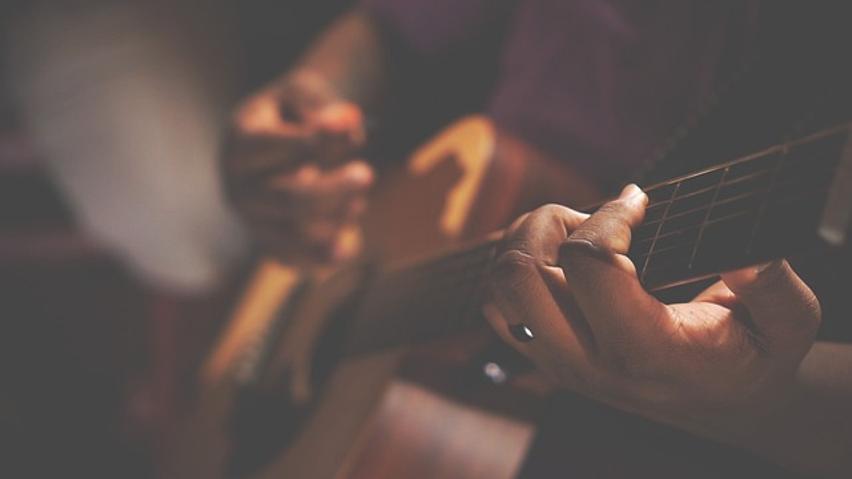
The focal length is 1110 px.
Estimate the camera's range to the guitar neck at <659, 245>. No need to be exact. From the lens, the guitar neck at <659, 245> is about 71 cm away.
